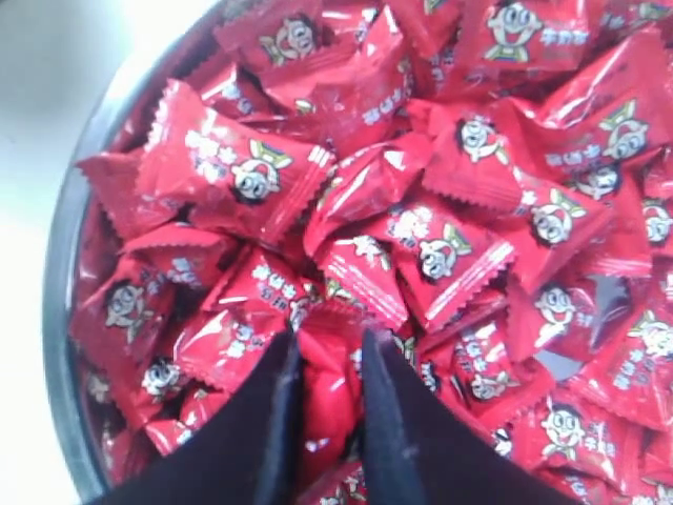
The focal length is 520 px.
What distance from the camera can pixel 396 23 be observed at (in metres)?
0.144

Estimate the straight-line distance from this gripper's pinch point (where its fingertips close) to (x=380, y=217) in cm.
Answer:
4.3

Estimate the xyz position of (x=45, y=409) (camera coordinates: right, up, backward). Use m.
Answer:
(-0.098, -0.061, -0.178)

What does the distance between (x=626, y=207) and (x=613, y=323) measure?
45 millimetres

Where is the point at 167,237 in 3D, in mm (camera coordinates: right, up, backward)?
(-46, -2, -141)

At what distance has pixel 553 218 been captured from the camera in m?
0.138

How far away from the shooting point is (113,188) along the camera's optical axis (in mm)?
136

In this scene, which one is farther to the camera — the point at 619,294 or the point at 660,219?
the point at 619,294

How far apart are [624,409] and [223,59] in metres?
0.158

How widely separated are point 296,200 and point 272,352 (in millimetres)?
45

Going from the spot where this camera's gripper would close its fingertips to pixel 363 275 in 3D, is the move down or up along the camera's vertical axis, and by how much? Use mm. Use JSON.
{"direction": "up", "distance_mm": 20}

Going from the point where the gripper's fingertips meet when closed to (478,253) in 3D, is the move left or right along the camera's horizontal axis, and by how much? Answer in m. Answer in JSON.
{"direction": "right", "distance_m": 0.039}

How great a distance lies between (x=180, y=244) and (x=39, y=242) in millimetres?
68

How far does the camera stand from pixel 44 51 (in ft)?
0.566

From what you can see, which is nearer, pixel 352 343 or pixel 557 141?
pixel 352 343

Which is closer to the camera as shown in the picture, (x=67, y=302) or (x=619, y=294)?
(x=67, y=302)

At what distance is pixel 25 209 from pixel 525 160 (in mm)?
160

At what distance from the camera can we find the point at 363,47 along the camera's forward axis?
0.477ft

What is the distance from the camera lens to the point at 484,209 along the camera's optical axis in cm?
14.0

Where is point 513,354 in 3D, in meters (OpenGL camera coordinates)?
(0.052, -0.036, -0.151)

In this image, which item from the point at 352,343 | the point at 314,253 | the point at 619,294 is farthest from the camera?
the point at 619,294

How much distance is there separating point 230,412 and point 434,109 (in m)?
0.095

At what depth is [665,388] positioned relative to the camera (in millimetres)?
157

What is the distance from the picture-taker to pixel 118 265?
0.144 metres

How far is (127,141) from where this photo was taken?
0.141 m

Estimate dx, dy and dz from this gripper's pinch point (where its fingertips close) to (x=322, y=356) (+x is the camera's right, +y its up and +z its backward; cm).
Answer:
(-0.2, 0.8, 2.0)

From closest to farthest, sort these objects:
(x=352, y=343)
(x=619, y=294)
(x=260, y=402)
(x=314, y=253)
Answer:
(x=260, y=402), (x=352, y=343), (x=314, y=253), (x=619, y=294)
